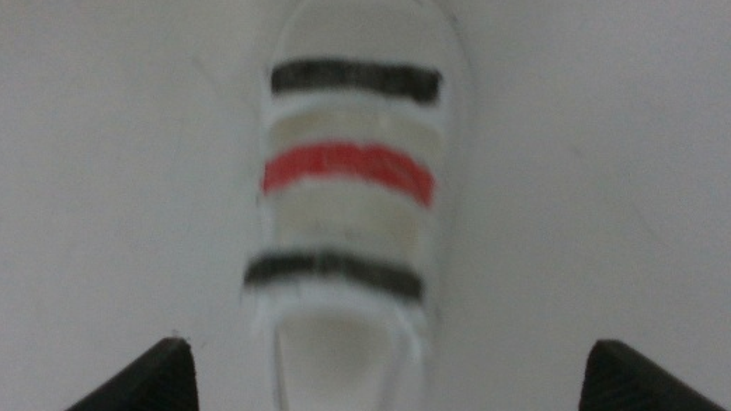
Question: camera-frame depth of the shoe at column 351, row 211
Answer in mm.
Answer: 165 mm.

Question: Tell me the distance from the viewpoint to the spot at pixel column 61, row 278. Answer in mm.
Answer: 189 mm.

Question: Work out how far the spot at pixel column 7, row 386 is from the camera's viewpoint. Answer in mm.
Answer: 193 mm.

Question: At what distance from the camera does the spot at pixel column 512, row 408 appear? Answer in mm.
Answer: 175 mm.

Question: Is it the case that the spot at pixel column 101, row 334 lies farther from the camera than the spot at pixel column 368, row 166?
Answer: Yes.

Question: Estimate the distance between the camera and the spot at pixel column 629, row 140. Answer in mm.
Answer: 167 mm.

